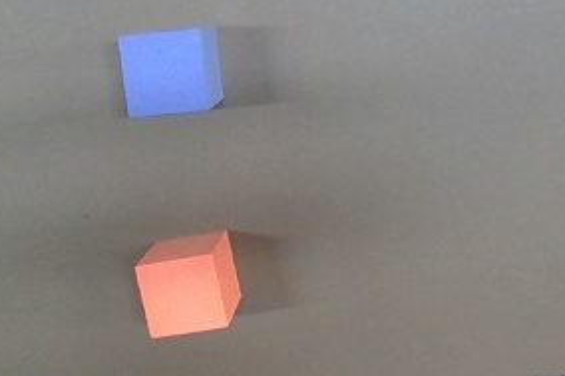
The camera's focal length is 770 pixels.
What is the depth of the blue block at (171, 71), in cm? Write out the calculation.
Actual size ≈ 6.0 cm
Edge pixels: (167, 30), (176, 111)
Apparent size = √((176 - 167)² + (111 - 30)²) = 81 px
Depth = focal length × actual size / apparent size = 770 × 6.0 / 81 = 57.0 cm
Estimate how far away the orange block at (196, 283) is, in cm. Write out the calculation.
Actual size ≈ 7.4 cm
Edge pixels: (142, 294), (235, 276)
Apparent size = √((235 - 142)² + (294 - 276)²) = 95 px
Depth = focal length × actual size / apparent size = 770 × 7.4 / 95 = 60.0 cm
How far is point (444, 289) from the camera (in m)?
0.651
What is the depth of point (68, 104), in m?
0.630
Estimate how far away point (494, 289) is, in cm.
64.9
